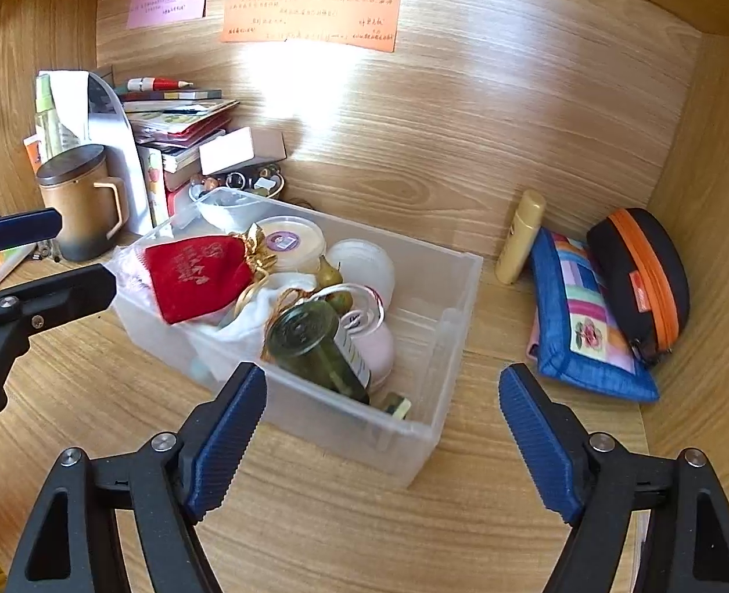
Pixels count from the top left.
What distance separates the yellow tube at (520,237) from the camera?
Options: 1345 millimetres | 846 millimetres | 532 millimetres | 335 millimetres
335 millimetres
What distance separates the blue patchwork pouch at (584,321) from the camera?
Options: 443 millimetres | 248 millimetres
248 millimetres
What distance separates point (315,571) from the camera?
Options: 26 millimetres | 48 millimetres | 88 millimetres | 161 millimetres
161 millimetres
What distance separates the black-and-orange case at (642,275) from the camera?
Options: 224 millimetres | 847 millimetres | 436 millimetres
224 millimetres
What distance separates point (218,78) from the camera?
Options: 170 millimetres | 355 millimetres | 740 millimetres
355 millimetres
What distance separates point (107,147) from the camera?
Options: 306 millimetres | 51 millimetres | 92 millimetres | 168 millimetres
306 millimetres
